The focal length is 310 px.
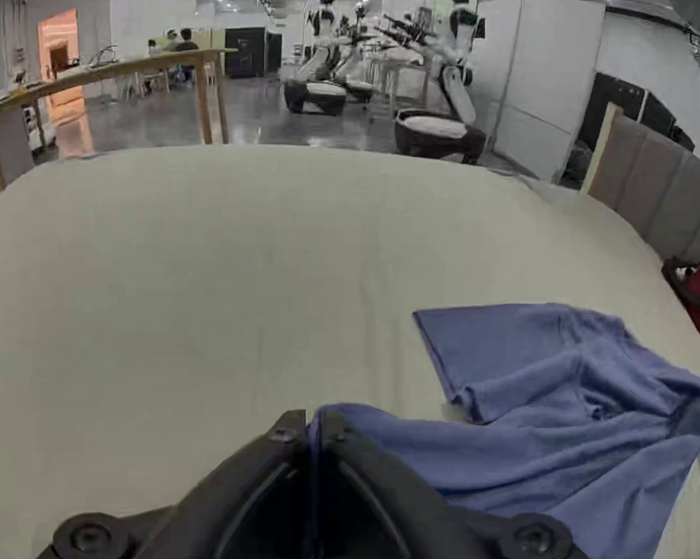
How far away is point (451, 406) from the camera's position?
26.4 cm

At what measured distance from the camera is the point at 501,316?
0.362 metres

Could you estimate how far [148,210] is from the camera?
1.490 feet

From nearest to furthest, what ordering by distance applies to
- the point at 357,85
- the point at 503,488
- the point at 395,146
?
the point at 503,488, the point at 395,146, the point at 357,85

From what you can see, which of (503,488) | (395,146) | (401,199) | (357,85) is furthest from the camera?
(357,85)

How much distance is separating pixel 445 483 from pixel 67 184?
0.921 metres

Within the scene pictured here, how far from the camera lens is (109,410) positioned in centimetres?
19.7

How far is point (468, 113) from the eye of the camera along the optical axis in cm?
211.2

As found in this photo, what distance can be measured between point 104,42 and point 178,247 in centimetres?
694.5

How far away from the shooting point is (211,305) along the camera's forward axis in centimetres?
31.4

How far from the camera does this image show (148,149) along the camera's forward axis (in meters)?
0.709

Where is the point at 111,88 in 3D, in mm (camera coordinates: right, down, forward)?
(-4626, -3911, 4104)

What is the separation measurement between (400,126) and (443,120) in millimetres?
346

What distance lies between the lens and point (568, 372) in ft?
0.946

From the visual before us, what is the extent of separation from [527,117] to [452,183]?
8.435ft

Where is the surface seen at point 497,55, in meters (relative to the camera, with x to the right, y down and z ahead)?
(1.662, -2.364, 2.529)

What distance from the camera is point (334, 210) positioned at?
518 millimetres

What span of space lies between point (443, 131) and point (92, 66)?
8.020 feet

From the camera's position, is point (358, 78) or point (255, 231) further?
point (358, 78)

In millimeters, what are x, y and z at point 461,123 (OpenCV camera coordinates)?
(900, -1210, 2141)

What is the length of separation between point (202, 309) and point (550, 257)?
0.587m

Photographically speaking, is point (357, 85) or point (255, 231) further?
point (357, 85)
